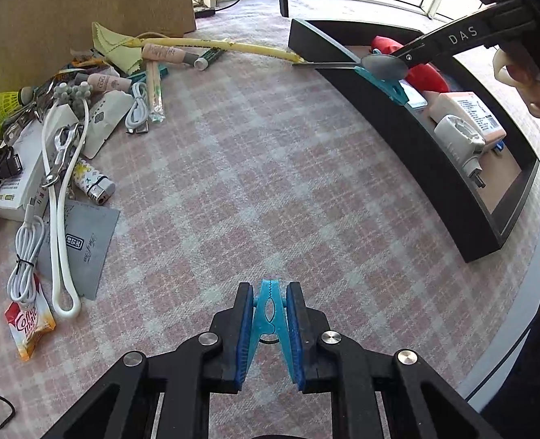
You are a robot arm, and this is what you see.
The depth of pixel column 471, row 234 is 0.171 metres.
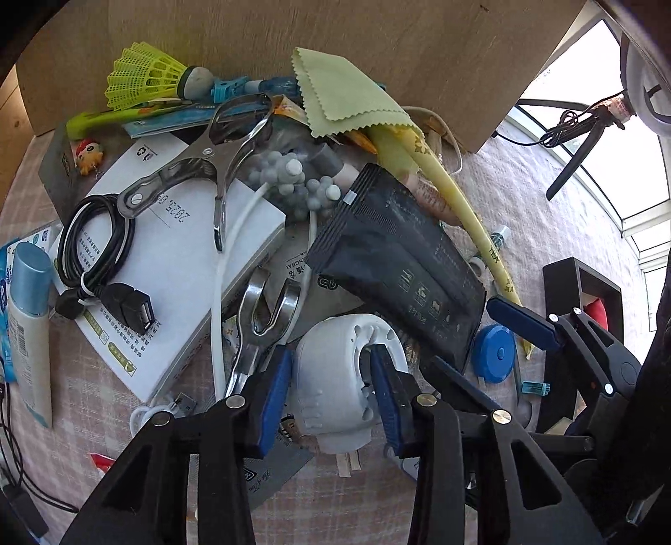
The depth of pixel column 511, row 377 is 0.187 metres.
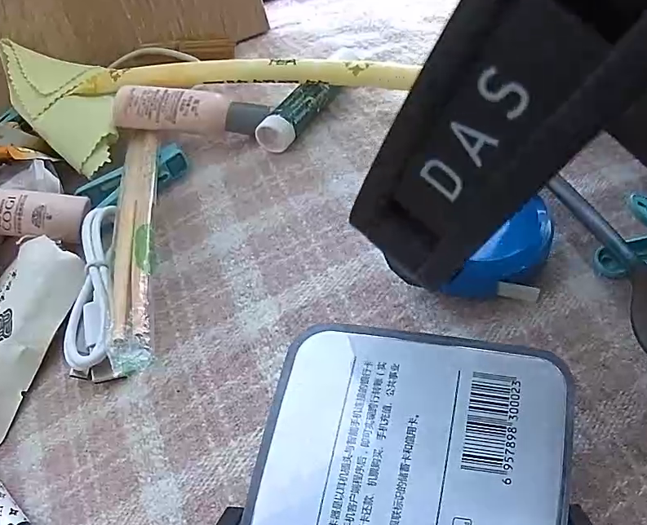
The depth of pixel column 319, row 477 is 0.098 metres.
